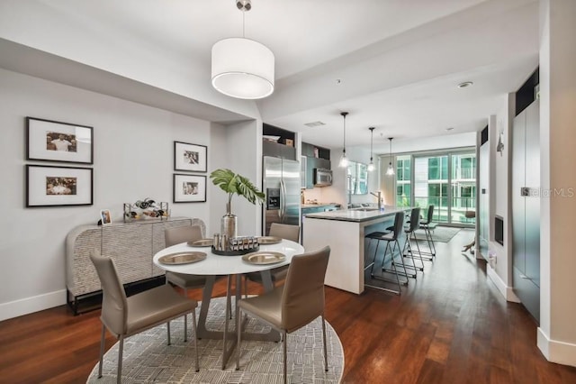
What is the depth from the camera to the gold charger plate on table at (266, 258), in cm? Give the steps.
Edges: (242, 259), (285, 257)
Real span across the line of sight ~ 32.9 cm
Span in pixels = sqrt((285 - 242)**2 + (259 - 257)**2) = 43 px
Focal length ~ 260 px
Distance = focal length * real span / span in pixels = 260 * 32.9 / 43 = 198.9 cm
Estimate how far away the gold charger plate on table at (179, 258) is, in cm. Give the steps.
Edges: (158, 261), (206, 255)
Real span across the line of sight ~ 36.7 cm
Span in pixels = sqrt((206 - 158)**2 + (261 - 255)**2) = 48 px
Distance = focal length * real span / span in pixels = 260 * 36.7 / 48 = 198.8 cm
